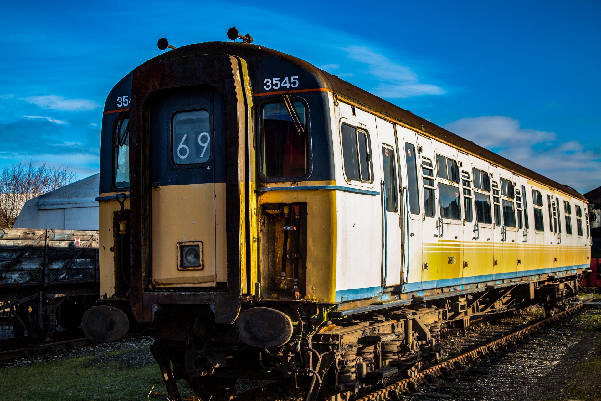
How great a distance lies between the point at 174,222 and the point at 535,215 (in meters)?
10.5

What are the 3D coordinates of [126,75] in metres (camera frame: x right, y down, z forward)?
(-2.02, -1.45, 6.48)

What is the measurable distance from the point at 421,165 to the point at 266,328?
12.4 ft

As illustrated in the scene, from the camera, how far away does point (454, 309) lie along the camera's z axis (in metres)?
9.49

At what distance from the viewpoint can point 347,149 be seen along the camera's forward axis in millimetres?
5852

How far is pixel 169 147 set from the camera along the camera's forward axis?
19.0 feet

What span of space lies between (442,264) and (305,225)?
3.52 meters

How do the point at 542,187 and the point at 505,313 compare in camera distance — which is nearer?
the point at 542,187

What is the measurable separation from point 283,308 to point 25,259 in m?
7.47

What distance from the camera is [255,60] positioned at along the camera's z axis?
577 cm

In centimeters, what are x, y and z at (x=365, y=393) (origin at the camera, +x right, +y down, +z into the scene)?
(84, 250, 724)

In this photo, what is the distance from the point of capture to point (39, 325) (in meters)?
10.8

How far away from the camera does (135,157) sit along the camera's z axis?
5.74 m

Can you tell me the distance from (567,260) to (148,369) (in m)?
13.1

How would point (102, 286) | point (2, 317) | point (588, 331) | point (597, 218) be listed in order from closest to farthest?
point (102, 286) → point (2, 317) → point (588, 331) → point (597, 218)

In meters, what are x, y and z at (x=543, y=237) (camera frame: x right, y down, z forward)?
(6.14, 0.93, 14.06)

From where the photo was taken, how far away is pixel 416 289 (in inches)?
289

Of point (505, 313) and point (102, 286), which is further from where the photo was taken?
point (505, 313)

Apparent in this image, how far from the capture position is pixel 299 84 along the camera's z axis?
18.3ft

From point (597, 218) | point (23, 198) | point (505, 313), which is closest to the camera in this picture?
point (505, 313)

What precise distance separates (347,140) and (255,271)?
1.69 metres

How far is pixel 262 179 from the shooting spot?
5.55 metres

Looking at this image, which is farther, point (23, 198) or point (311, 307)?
point (23, 198)
